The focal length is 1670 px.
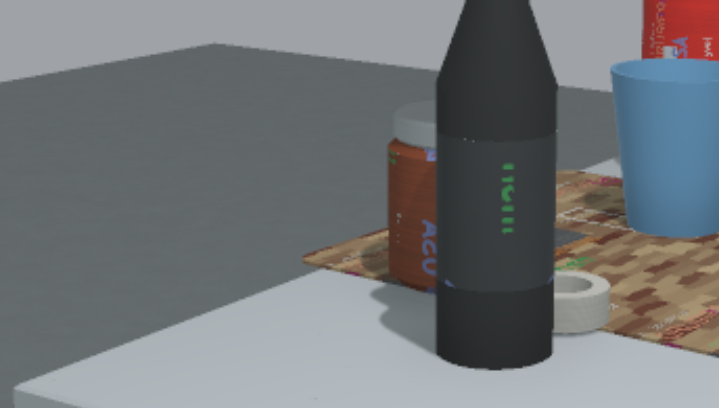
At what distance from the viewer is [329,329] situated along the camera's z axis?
0.889 metres

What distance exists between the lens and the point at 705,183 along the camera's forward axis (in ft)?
3.385

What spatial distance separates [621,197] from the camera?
114.5cm

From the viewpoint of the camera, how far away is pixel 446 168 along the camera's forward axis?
81.2 cm

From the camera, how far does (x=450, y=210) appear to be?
81.5 centimetres

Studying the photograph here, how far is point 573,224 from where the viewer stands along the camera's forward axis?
1077mm

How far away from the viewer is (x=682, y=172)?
3.370ft
